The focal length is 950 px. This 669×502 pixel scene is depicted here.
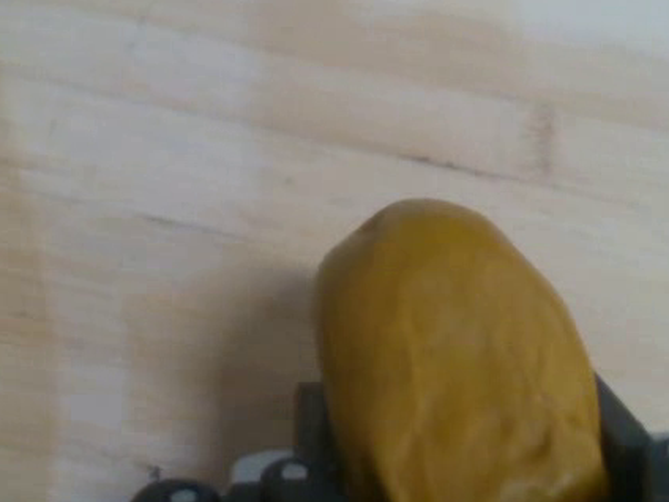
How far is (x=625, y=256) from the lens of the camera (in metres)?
0.256

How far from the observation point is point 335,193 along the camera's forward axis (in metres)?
0.250

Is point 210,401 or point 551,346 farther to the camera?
point 210,401

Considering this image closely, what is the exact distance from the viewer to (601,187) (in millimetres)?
262

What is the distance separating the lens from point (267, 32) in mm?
263

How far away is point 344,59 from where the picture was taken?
0.865ft

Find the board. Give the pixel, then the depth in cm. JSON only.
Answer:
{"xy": [163, 128], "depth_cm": 24.9}

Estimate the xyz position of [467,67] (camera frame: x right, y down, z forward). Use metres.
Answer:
(0.037, -0.051, 0.268)

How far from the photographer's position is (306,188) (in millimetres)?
249

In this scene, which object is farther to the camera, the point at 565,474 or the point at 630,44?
the point at 630,44

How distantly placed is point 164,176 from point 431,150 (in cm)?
7.1

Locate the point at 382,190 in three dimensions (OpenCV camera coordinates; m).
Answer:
(0.013, -0.016, 0.252)

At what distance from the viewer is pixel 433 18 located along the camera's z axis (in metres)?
0.272

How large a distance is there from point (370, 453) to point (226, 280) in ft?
0.336

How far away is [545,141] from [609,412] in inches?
4.80

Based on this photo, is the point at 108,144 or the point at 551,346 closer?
the point at 551,346

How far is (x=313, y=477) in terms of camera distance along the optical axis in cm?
13.3

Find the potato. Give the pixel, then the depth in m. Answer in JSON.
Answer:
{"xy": [463, 378], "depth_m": 0.152}

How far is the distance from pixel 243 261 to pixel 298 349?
0.027 meters
